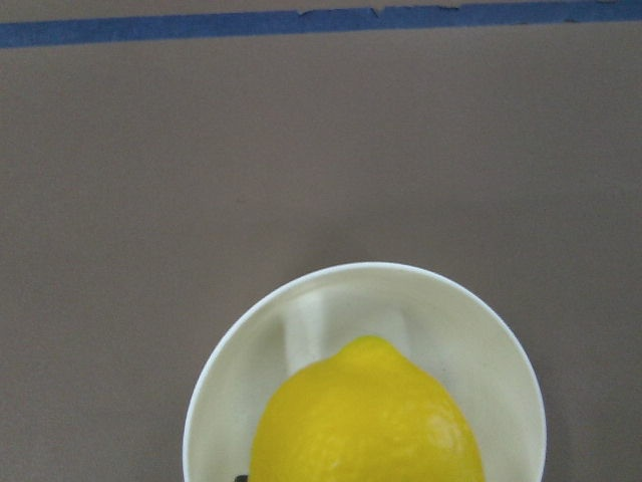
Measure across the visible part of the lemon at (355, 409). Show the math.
Real size ~ 6.8 cm
Endpoints: (266, 409), (458, 409)
Size in pixels = 458 - 266 = 192 px
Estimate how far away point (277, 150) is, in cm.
19.4
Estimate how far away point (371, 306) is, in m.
0.183
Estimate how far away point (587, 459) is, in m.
0.200
